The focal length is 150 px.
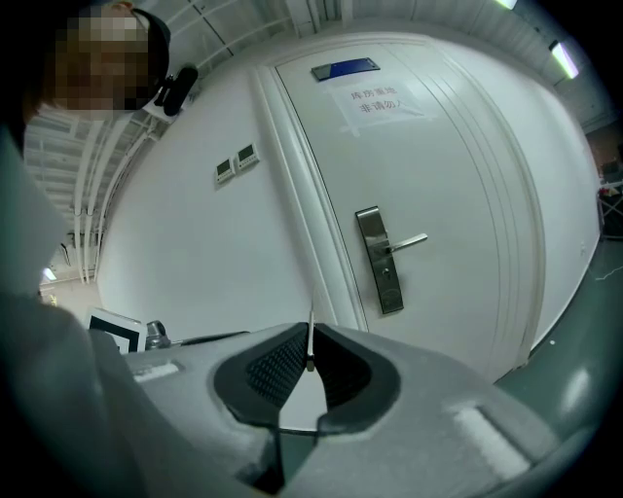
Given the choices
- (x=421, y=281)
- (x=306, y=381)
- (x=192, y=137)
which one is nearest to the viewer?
(x=421, y=281)

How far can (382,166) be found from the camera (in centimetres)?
40.1

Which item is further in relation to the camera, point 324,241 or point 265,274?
point 265,274

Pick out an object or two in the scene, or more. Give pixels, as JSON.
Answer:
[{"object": "blue sign", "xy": [345, 68]}, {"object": "paper notice", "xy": [376, 99]}]

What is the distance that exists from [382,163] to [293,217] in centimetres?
33.0

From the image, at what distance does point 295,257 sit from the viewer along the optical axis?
46.2 centimetres

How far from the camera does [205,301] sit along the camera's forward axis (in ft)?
1.807

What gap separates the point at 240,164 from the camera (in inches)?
18.82

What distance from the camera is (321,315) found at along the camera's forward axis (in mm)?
456

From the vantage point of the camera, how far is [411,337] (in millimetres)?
408

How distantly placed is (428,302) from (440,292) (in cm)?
5.4

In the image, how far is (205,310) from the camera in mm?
555

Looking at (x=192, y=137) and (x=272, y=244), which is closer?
(x=272, y=244)

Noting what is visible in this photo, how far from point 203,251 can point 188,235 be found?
13.1cm

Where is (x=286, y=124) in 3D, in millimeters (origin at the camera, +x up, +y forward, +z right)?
(447, 433, -94)

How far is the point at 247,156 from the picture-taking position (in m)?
0.470

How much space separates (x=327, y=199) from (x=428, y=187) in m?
0.332

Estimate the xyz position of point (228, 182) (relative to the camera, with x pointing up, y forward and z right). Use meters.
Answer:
(0.255, 0.498, -0.328)
